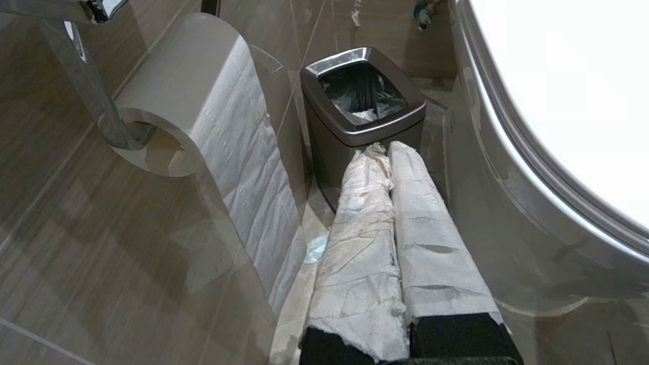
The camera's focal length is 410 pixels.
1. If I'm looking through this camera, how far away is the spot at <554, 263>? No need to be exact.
50 centimeters
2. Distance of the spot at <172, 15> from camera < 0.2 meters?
No
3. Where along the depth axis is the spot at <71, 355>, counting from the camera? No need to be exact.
29 centimeters
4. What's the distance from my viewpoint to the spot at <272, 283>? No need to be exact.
42 centimeters
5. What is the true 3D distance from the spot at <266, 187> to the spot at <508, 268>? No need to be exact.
51 centimeters
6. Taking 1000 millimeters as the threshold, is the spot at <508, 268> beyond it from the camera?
No
